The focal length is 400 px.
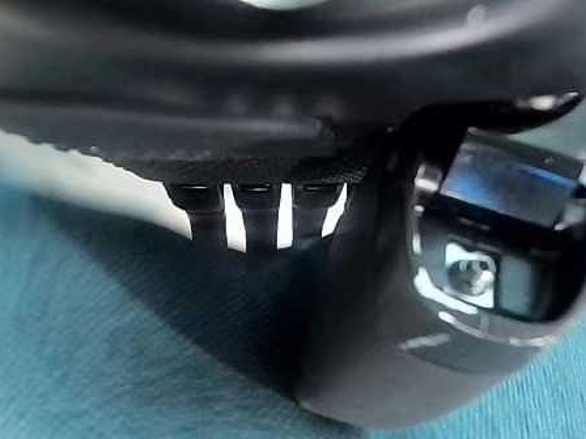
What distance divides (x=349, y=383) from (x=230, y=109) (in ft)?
0.180

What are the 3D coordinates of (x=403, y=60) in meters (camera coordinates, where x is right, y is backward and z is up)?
(0.014, -0.048, 0.019)

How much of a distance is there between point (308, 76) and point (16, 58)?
38mm

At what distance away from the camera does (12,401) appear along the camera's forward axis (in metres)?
0.086

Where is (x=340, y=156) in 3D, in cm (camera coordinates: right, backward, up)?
(0.9, -7.6, 1.2)

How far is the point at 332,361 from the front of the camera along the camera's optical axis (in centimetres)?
7.7

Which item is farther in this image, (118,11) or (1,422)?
(1,422)

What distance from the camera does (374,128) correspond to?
62 mm

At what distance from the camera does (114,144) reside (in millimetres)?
67

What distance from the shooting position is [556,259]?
0.187ft

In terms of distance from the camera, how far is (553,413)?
0.100 metres

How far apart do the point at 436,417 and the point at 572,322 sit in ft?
0.117

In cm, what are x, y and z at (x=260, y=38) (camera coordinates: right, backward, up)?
(-0.4, -4.8, 2.2)

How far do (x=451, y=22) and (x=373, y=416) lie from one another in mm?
70

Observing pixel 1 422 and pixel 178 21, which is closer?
pixel 178 21

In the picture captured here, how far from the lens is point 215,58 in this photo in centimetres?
5.0

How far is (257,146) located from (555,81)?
0.139ft

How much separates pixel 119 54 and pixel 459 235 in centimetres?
5.2

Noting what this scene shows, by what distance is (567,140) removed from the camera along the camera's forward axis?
2.15 inches

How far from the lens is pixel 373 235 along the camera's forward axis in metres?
0.062
